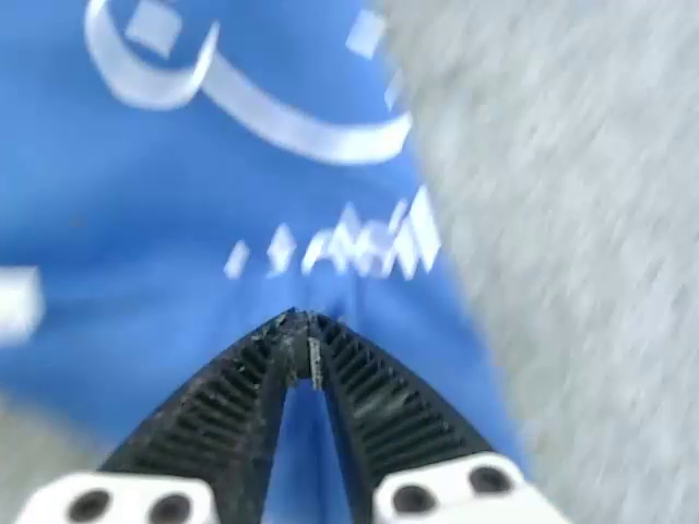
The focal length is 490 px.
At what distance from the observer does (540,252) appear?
0.178 meters

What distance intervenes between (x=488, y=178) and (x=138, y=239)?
0.113 metres

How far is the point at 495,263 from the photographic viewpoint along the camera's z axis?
0.177 meters

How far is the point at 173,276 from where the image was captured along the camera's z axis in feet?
0.485

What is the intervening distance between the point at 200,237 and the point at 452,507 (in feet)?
0.343

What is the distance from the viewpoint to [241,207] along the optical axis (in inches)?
5.89

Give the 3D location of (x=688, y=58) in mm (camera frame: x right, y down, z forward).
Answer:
(115, -66, 165)

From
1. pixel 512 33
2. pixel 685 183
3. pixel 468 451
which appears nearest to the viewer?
pixel 468 451

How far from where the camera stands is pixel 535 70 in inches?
6.27

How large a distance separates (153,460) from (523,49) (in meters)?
0.152

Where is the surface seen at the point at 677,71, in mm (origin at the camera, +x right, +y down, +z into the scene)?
(112, -62, 166)

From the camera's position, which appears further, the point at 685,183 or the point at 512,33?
the point at 685,183

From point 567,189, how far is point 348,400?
0.383 ft

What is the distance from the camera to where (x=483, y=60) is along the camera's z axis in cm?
15.6

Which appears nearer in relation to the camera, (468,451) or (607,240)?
(468,451)

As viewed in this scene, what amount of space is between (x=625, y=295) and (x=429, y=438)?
5.36 inches

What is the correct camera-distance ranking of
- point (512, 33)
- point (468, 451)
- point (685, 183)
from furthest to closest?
point (685, 183) → point (512, 33) → point (468, 451)

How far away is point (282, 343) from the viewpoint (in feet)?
0.395

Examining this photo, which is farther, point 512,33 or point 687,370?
point 687,370

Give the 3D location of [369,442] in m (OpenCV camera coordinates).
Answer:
(0.005, 0.033, 0.089)

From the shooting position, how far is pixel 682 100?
6.66 inches

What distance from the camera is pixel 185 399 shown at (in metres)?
0.096

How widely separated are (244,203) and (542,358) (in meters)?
0.127
